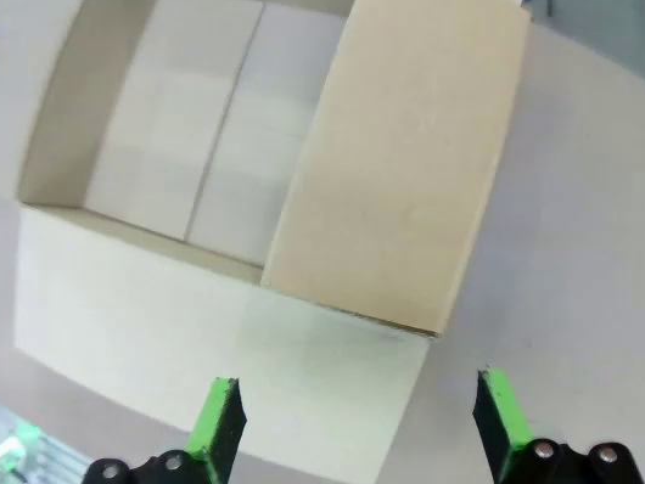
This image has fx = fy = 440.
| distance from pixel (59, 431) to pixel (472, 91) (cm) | 54 |
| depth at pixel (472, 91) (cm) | 26 |
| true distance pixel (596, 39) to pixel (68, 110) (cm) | 144 |
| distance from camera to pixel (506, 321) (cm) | 37 |
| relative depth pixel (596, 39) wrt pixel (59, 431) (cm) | 69 |
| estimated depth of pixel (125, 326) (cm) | 30 |
